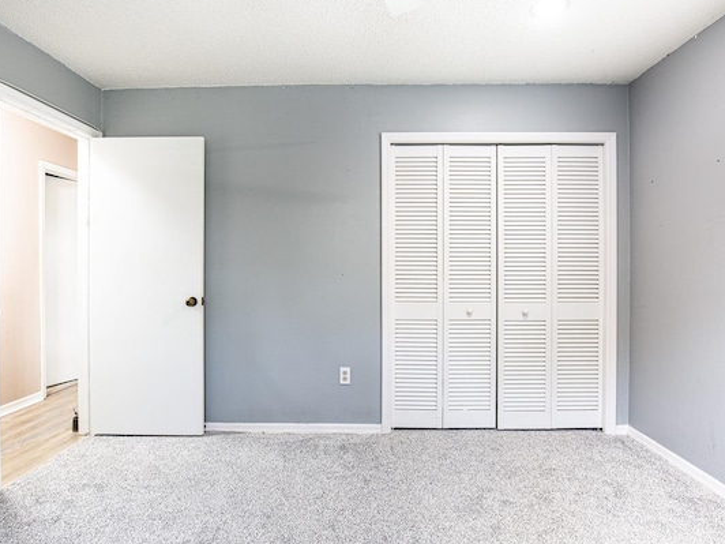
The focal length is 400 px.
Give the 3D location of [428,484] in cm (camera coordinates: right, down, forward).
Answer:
(33, 107, 207)

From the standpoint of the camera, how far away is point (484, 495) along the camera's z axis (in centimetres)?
198

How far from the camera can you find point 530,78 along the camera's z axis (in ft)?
8.42

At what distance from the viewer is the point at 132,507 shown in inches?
75.3

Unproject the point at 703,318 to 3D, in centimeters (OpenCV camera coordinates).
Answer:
(176, 24, 208)

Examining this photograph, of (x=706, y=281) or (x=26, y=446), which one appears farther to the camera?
(x=26, y=446)

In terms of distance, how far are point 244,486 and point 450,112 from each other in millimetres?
2518

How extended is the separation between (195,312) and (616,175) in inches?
115

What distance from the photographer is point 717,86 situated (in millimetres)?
1951

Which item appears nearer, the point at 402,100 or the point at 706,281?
the point at 706,281

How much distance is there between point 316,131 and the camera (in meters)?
2.70

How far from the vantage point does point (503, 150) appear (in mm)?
2677

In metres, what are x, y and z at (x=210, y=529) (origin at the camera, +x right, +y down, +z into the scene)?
(-0.64, 1.09, 1.75)

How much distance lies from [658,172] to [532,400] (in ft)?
5.33

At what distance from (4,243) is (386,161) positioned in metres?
3.05

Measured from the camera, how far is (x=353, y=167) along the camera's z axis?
8.87 feet

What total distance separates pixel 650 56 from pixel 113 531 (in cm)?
363

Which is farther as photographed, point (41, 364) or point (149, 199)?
point (41, 364)

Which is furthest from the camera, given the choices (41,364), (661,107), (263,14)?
(41,364)

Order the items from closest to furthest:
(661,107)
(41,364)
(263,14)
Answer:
(263,14)
(661,107)
(41,364)

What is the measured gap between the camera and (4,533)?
175cm

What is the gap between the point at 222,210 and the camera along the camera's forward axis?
273 cm

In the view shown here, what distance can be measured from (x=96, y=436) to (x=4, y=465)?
1.47ft
